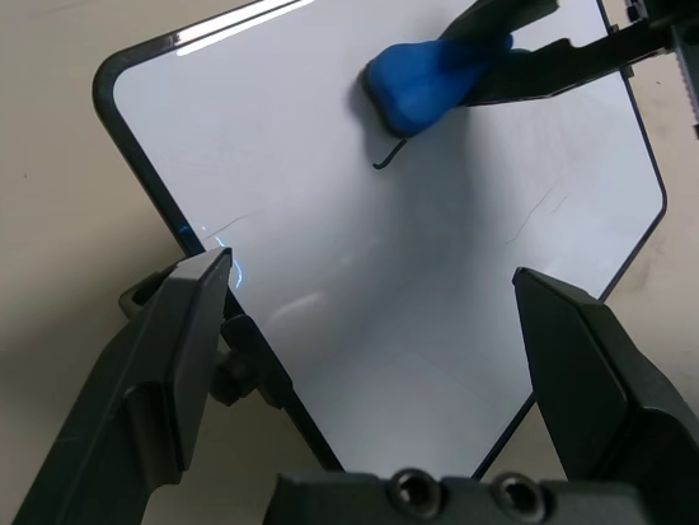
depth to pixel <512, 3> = 0.188 metres
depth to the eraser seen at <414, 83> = 0.192 metres
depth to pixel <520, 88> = 0.201 metres
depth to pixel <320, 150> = 0.179 metres
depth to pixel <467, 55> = 0.203 metres
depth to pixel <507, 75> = 0.204 metres
